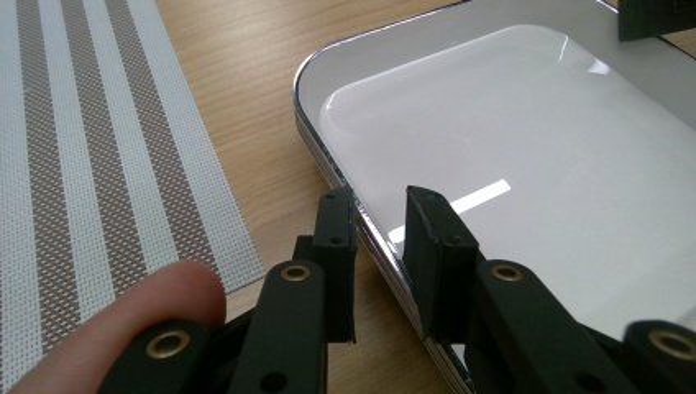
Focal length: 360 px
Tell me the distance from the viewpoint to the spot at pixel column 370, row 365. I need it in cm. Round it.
11 centimeters.
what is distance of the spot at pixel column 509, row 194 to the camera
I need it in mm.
132 millimeters.
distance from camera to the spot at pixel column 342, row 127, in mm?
151 millimeters.
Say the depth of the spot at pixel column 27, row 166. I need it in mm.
146 millimeters.
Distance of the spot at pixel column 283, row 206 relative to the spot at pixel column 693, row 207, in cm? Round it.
15 centimeters.
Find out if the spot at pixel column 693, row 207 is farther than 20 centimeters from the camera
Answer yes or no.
No.
